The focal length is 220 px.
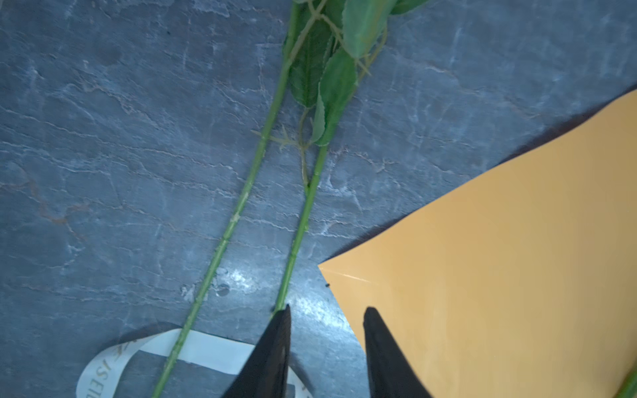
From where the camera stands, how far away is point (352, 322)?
0.582ft

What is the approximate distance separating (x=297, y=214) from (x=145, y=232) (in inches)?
4.06

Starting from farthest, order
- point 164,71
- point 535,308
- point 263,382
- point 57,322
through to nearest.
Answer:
point 535,308, point 57,322, point 164,71, point 263,382

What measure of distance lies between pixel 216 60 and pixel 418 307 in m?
0.22

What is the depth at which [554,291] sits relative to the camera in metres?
0.19

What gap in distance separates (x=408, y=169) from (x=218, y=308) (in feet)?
0.55

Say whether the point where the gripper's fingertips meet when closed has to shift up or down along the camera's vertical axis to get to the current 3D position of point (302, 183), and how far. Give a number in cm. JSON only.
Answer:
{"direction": "up", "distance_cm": 5.9}

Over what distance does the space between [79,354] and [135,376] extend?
0.04m

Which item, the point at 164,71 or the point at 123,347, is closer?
the point at 164,71

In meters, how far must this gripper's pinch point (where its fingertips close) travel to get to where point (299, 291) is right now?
0.08

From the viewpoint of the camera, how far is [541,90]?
15.6 cm

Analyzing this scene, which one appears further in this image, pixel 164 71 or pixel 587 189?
pixel 587 189

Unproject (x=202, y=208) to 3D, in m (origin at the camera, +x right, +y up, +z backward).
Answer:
(-0.080, -0.008, -0.151)

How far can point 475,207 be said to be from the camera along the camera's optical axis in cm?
16.8

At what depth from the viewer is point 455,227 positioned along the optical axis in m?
0.17

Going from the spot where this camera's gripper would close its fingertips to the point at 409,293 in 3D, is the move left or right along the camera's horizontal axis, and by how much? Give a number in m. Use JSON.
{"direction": "right", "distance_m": 0.070}

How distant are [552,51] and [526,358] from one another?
0.23m

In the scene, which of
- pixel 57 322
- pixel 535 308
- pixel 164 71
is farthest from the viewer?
pixel 535 308

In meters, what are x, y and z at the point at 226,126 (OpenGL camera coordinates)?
(-0.061, 0.042, -0.143)

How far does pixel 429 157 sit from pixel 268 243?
12.7 centimetres

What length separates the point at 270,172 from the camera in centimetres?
15.1

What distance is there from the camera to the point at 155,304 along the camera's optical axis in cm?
16.1

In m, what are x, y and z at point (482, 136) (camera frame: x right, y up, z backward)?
(0.113, 0.039, -0.158)

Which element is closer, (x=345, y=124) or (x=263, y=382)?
(x=263, y=382)

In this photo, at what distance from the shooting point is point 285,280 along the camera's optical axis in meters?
0.17

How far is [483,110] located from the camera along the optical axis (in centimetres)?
15.5

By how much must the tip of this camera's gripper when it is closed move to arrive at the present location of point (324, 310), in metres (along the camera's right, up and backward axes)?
(0.003, -0.032, -0.080)
